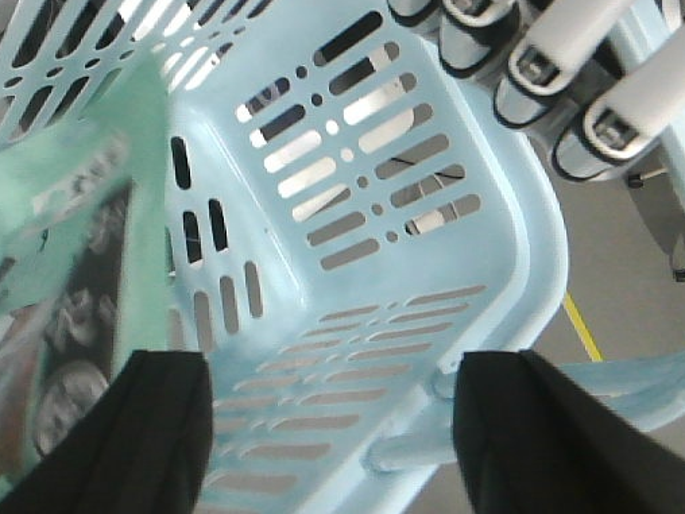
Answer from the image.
Range to the basket seen at (351, 192)? Report lengths in millimetres. -> 379 mm
Estimate the camera's range to the point at (370, 293). Report lengths in millimetres. -> 382 mm
